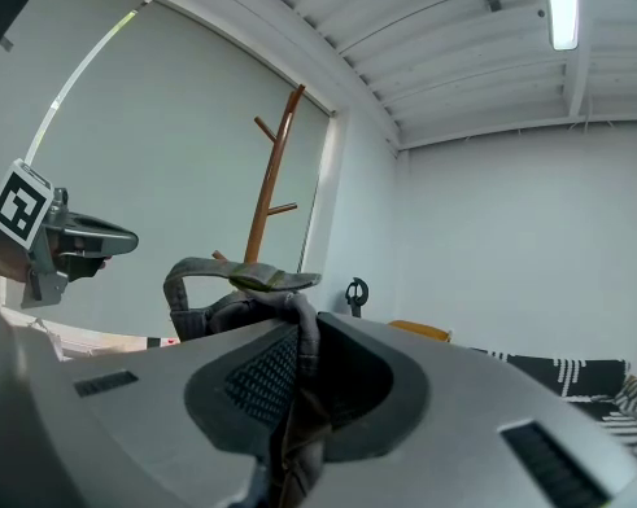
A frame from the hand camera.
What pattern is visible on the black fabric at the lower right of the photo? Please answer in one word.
Stripes

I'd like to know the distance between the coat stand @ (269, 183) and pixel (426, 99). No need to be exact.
Approx. 2.3 m.

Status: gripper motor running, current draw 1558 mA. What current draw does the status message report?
The reported current draw is 1558 mA.

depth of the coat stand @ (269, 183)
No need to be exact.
Approx. 0.5 m.

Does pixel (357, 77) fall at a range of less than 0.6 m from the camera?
No.

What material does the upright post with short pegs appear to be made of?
Brown wood

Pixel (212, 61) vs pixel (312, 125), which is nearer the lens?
Pixel (212, 61).

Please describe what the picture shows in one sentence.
The picture shows a wide-angle view from a gripper with a dark strap at its jaws, in a white-walled room with a wooden coat stand, a striped black fabric item and another device bearing a square black-and-white marker.

